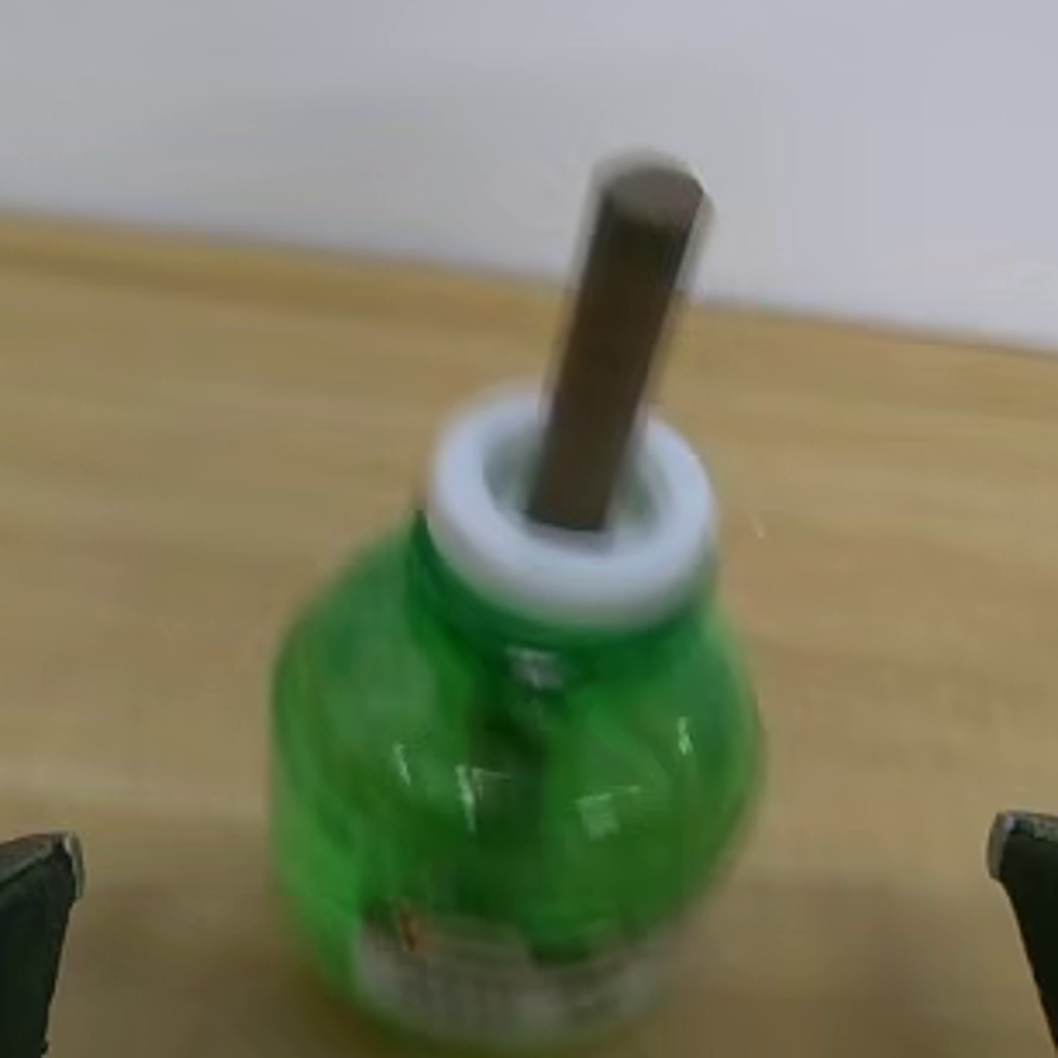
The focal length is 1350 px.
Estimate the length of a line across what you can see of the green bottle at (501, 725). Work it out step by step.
Real size ≈ 4.0 cm
Edge pixels: (273, 725), (756, 725)
Size in the image = 756 − 273 = 483 px
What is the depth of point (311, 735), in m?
0.108
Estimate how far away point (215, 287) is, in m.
0.187
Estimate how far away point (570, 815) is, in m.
0.102
